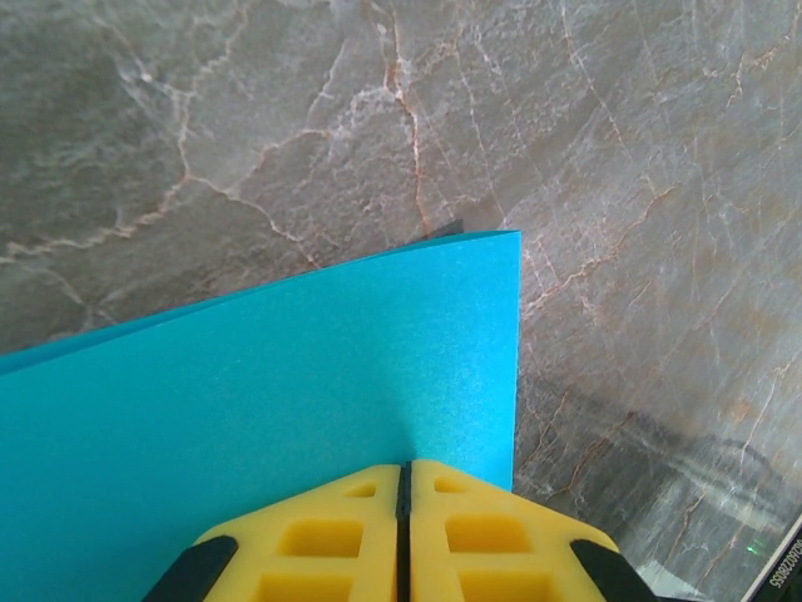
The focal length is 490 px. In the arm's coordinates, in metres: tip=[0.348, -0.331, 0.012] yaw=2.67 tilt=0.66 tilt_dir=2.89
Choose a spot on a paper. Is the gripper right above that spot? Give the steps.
Paper: at (152, 429)
Going straight down, the gripper lands at: (400, 483)
Gap right in the picture ≈ -0.039 m
Gap up in the picture ≈ 0.028 m
Picture right, in the arm's axes = (cos(yaw), sin(yaw)) = (cos(2.67), sin(2.67)) = (-0.891, 0.454)
Picture up, in the arm's axes = (-sin(yaw), cos(yaw)) = (-0.454, -0.891)
Move = gap right × picture right + gap up × picture up = -0.039 × (-0.891, 0.454) + 0.028 × (-0.454, -0.891) = (0.022, -0.043) m
Goal = tip + move = (0.348, -0.331) + (0.022, -0.043) = (0.370, -0.374) m
Length of the move = √(0.022² + (-0.043)²) = 0.048 m
Lined up (within 0.02 m)? 0.048 ≥ 0.02, so no
